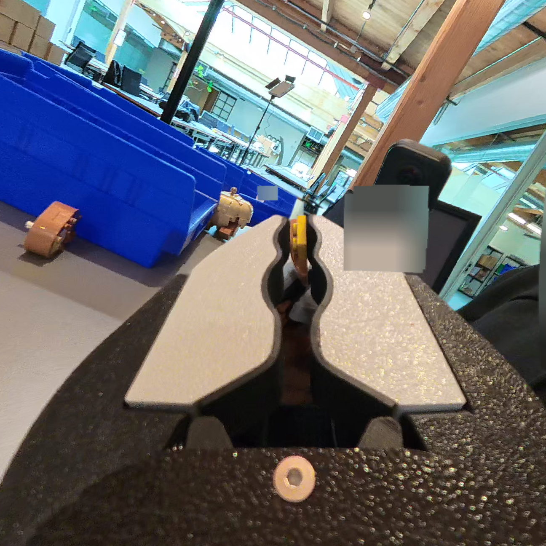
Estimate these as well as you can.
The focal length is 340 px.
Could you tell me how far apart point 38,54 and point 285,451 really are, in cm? 325.1 centimetres
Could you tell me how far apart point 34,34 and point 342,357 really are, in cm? 318.3 centimetres
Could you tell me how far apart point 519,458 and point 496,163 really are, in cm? 567.6 centimetres
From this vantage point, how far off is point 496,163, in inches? 175.5 inches
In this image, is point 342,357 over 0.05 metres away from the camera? yes
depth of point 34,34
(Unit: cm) 229.7 centimetres
